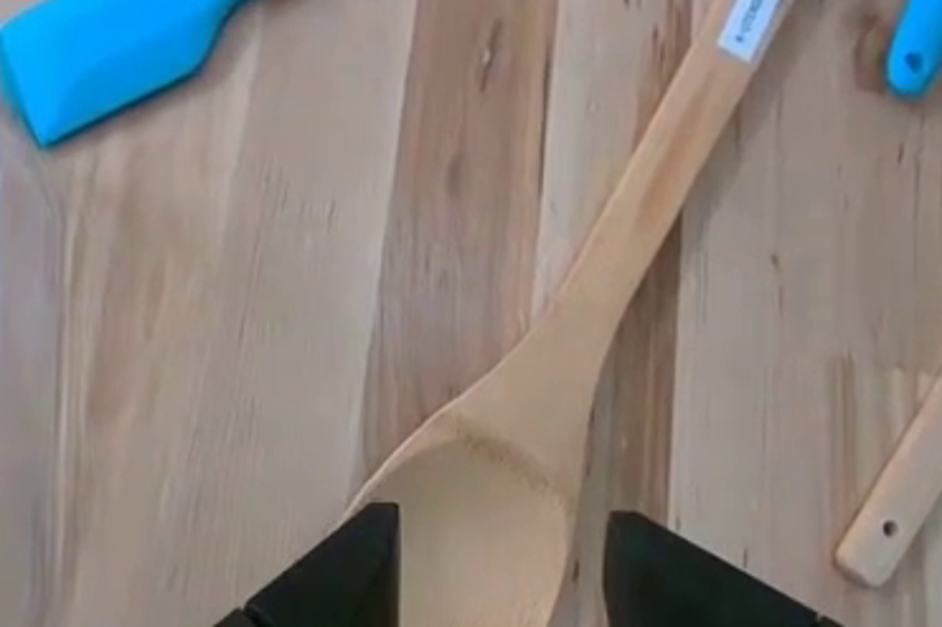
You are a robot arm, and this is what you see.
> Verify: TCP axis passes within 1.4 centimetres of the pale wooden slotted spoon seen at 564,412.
No.
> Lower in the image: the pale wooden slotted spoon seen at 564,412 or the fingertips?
The fingertips.
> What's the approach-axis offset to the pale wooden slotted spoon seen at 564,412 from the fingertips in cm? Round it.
About 12 centimetres.
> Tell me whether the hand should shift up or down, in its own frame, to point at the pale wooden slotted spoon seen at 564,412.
Down.
